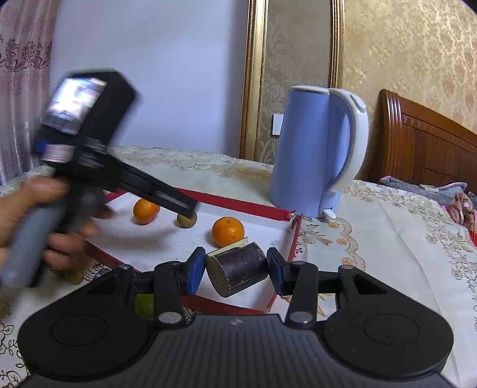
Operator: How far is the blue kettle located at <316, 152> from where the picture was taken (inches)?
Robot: 14.0 inches.
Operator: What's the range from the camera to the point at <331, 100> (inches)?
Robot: 12.5 inches.
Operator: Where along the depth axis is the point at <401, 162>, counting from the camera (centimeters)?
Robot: 81.8 centimeters.
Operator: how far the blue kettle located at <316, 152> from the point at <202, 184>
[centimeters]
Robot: 26.4 centimeters.
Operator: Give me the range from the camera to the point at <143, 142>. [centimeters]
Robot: 106.0 centimeters.
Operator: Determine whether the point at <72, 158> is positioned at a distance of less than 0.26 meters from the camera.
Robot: Yes.
